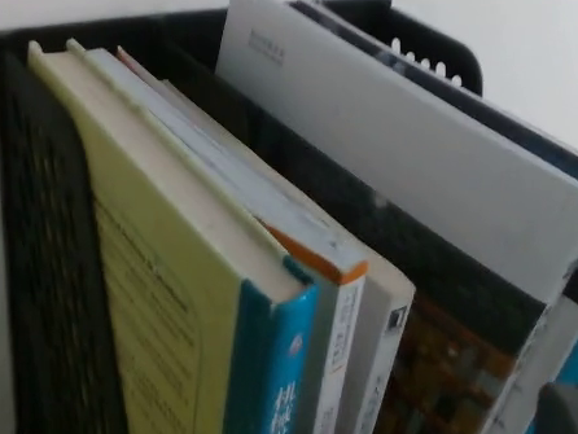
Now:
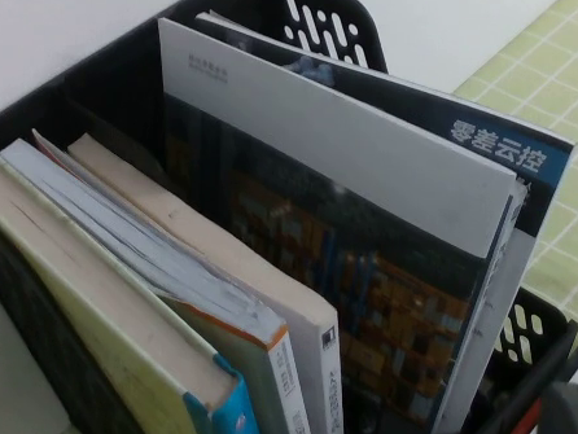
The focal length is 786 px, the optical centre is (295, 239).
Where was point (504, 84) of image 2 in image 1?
hidden
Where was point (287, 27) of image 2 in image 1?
hidden
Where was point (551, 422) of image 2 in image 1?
on the gripper
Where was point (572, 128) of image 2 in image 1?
out of view
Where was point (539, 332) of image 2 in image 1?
out of view
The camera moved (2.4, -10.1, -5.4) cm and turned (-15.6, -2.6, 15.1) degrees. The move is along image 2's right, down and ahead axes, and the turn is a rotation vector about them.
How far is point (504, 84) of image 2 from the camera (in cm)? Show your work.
In image 1: hidden, so can't triangulate
Depth ≈ 78.7 cm
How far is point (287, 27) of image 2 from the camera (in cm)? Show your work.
In image 1: hidden, so can't triangulate
Depth ≈ 49.9 cm
